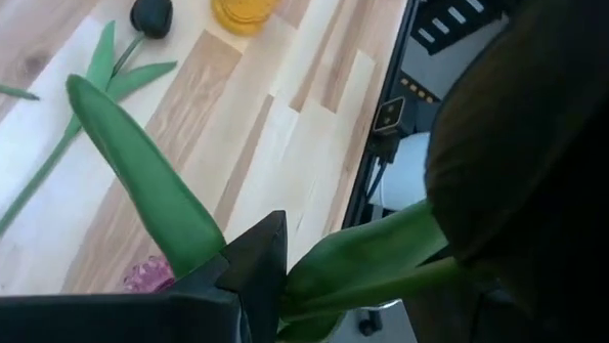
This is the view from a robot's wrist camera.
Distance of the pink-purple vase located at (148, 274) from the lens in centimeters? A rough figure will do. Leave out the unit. 28
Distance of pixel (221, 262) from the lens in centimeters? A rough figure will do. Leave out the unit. 7
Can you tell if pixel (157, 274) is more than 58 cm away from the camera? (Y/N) N.
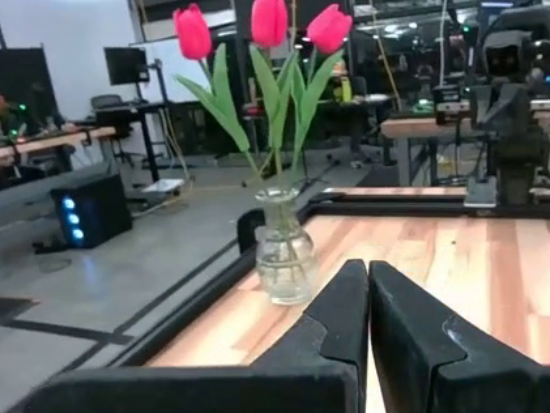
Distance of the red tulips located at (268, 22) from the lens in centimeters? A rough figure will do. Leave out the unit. 37
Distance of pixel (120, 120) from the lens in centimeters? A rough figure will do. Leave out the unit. 408
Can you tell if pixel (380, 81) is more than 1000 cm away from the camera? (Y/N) N.
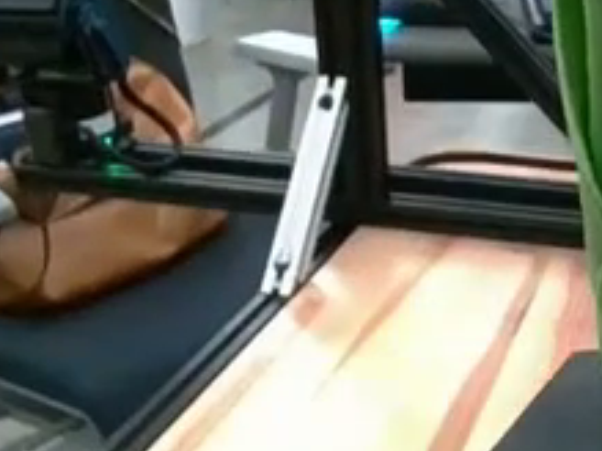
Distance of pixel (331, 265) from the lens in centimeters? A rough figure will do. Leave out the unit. 61
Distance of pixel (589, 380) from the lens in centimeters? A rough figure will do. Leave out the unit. 9
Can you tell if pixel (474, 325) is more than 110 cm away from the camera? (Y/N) N.
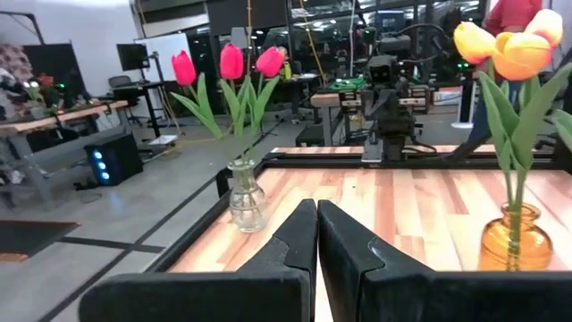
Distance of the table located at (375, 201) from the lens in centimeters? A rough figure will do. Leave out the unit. 61
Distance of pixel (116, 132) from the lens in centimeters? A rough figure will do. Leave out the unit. 345
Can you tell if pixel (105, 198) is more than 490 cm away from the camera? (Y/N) N.
